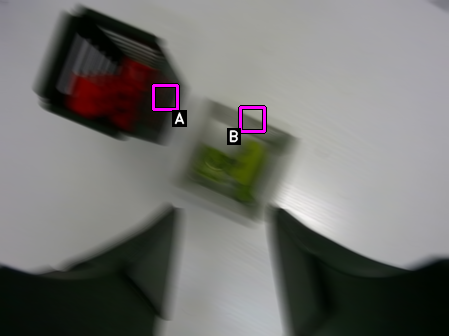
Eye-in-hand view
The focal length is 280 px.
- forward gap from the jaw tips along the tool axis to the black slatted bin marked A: 14.3 cm
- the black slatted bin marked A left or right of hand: left
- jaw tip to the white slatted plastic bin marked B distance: 10.2 cm
